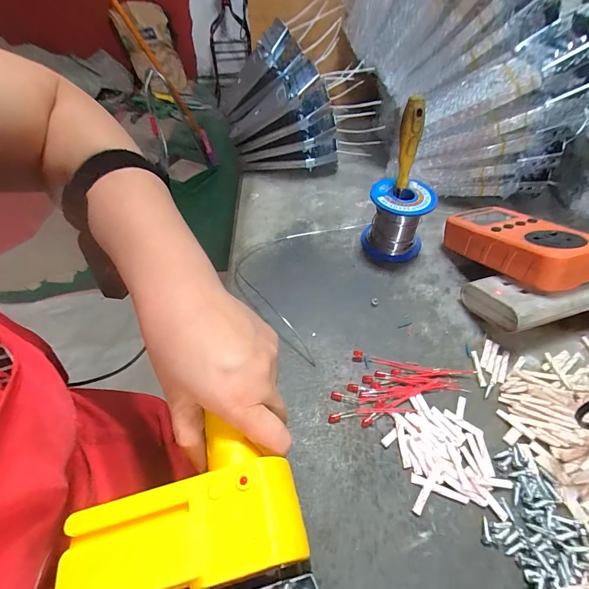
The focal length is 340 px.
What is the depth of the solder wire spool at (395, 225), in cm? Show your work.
Opposite edges: (394, 177), (394, 263)
Actual span ≈ 9.0 cm
Apparent span = 263 - 177 = 86 px
Distance = focal length · actual span / apparent span = 340 · 9.0 / 86 = 35.6 cm
